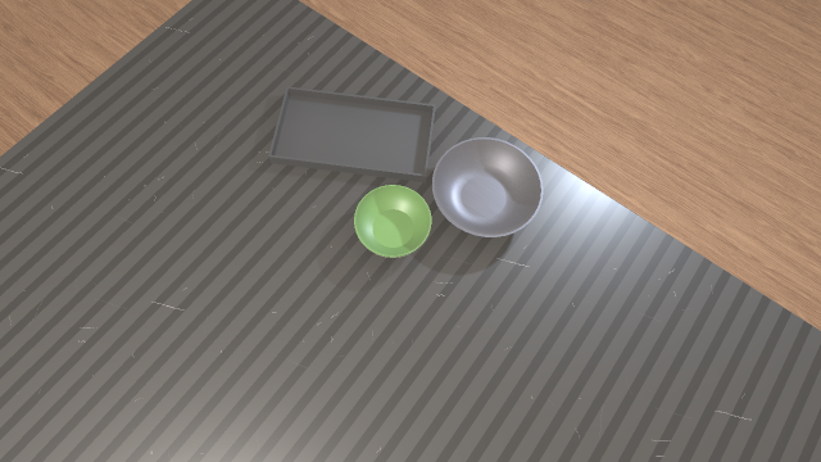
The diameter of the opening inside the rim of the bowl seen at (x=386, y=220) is 10.5 centimetres.
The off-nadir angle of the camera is 22 deg.
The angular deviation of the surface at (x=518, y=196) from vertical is 54 deg.
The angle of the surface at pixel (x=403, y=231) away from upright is 90 deg.
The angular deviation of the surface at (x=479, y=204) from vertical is 90 deg.
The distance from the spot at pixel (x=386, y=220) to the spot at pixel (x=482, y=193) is 14.9 centimetres.
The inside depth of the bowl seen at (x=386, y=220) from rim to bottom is 3.1 centimetres.
